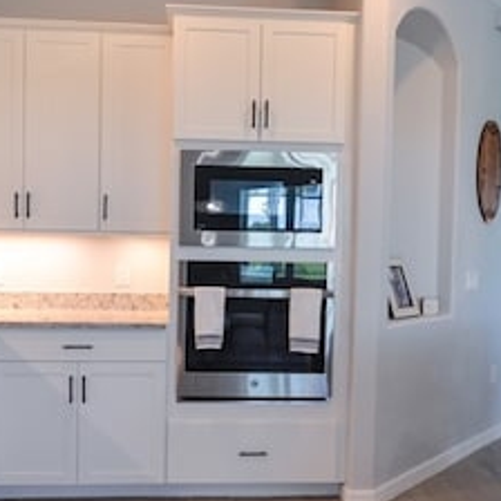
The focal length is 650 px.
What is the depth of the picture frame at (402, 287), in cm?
375.4
